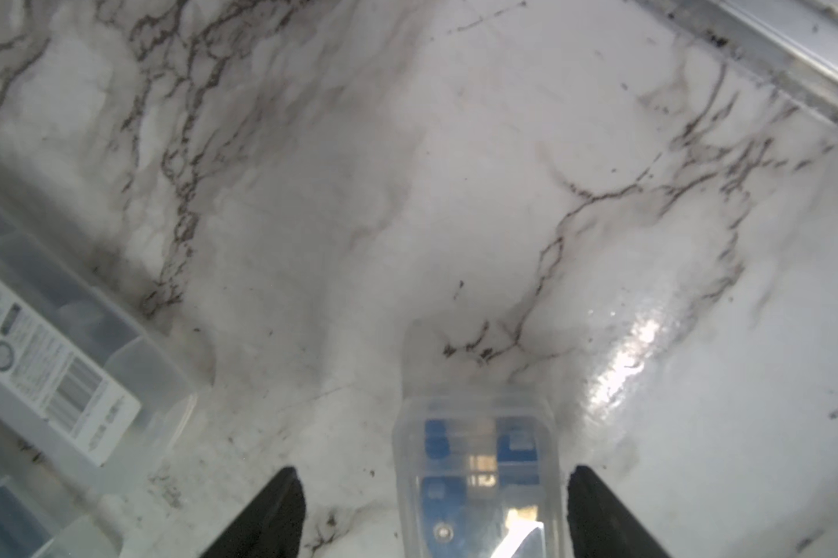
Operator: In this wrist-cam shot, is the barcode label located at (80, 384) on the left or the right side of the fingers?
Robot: left
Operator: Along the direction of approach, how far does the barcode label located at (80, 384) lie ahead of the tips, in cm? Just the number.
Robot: 2.0
